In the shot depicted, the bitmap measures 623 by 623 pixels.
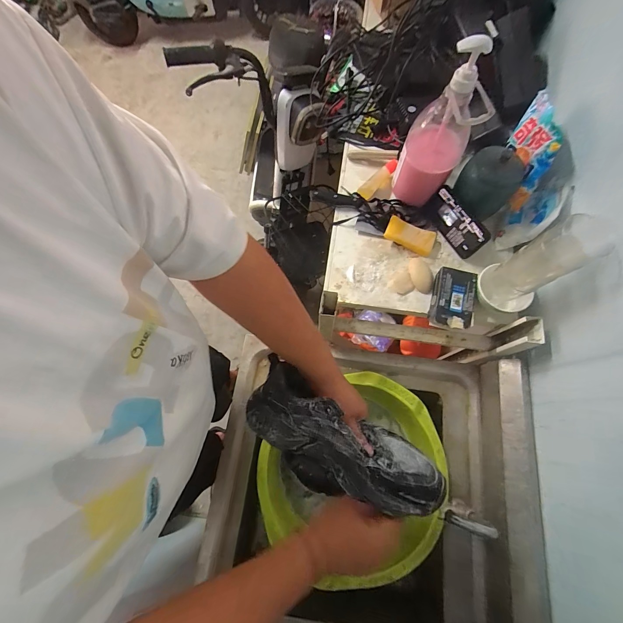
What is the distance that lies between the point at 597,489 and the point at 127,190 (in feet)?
2.25

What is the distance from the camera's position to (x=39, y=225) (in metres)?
0.18

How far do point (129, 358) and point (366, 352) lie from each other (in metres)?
0.56

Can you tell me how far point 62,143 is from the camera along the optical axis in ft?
0.63

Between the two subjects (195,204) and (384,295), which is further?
(384,295)

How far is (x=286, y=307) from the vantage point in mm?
425

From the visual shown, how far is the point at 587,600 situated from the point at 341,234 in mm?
702

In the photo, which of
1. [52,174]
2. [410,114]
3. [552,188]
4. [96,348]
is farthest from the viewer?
[410,114]

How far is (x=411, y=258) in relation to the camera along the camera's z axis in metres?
0.66

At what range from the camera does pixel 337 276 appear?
0.66 metres

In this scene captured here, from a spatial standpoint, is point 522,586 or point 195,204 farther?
point 522,586

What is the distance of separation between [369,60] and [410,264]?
1.895ft

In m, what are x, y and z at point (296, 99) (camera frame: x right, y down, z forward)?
(-0.042, -0.606, 0.872)

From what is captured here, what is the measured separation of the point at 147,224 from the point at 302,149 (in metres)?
0.85

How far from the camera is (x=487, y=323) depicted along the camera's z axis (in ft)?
2.00

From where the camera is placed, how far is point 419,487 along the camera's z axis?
386 mm

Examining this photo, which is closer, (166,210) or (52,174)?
(52,174)

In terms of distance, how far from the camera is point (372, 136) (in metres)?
0.77

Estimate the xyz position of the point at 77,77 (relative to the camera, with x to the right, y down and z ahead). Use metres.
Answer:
(-0.159, -0.159, 0.208)

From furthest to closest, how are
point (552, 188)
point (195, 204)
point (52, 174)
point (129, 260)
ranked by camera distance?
point (552, 188), point (195, 204), point (129, 260), point (52, 174)

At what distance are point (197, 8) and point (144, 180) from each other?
7.903 feet

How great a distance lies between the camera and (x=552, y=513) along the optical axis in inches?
19.10

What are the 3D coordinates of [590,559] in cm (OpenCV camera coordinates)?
(39.4, 35.0, 43.2)
